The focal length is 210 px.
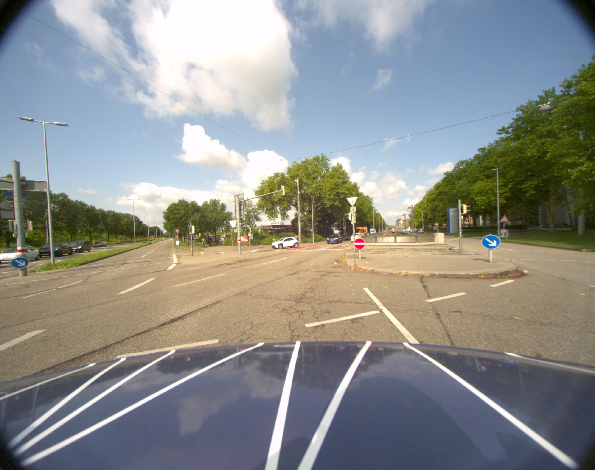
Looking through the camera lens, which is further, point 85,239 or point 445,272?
point 85,239

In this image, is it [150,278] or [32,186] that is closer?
[150,278]

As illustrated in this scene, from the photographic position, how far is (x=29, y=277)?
11.8 metres

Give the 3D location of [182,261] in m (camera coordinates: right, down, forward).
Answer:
(-9.97, 2.05, 17.98)

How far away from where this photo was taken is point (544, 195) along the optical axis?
25648 millimetres

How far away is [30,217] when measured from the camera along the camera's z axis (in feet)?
120

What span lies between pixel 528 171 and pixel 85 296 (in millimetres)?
40430

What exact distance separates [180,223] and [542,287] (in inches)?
1888

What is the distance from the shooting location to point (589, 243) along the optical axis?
17.4 meters

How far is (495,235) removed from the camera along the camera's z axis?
109ft

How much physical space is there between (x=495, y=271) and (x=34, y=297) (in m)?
17.7

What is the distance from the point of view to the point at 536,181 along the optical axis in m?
26.0

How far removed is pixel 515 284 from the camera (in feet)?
22.1

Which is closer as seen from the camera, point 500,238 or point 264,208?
point 500,238

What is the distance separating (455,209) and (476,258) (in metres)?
40.9

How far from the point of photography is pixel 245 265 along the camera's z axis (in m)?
13.3

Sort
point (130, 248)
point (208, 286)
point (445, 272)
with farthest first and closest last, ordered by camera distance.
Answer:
point (130, 248), point (445, 272), point (208, 286)

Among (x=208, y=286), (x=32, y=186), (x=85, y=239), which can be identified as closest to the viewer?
(x=208, y=286)

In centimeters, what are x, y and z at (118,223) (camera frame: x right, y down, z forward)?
(-6404, -476, 7440)

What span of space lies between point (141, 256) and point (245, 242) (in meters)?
16.9

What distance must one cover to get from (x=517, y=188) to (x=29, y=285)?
43047mm

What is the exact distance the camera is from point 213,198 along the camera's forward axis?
144 feet

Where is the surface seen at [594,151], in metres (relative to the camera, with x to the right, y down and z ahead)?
(22.19, -6.42, 15.66)
